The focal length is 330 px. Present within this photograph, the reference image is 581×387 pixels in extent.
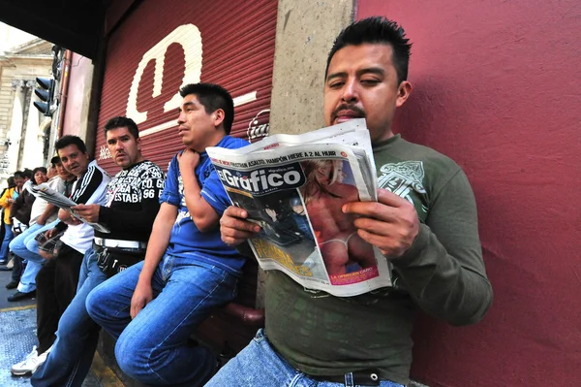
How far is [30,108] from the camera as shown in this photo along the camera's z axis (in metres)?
22.8

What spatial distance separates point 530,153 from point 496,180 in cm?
12

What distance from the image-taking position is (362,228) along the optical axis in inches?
27.9

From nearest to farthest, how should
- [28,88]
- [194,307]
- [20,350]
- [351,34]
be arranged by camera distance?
[351,34] → [194,307] → [20,350] → [28,88]

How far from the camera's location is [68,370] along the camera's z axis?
208 centimetres

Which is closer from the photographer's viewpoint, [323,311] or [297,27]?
[323,311]

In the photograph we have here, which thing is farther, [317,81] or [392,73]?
[317,81]

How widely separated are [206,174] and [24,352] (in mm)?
2612

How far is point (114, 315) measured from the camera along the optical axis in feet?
5.92

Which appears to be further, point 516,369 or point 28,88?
point 28,88

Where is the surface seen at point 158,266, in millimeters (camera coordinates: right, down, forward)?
(-763, 419, 1906)

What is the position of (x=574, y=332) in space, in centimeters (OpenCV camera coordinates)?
(78, 38, 91)

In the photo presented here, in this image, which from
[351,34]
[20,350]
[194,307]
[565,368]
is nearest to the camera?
[565,368]

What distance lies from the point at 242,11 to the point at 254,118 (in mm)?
1074

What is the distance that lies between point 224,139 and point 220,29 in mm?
1755

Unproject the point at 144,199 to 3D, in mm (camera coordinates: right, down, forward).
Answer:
(-1000, 40, 2268)

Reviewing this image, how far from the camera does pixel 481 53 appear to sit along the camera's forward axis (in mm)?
1169

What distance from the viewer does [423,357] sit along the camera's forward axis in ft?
3.93

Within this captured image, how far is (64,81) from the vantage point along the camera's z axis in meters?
7.41

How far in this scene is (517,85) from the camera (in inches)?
42.1

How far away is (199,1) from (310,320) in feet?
11.5

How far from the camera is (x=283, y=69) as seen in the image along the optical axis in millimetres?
2094

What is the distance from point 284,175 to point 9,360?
3.33m
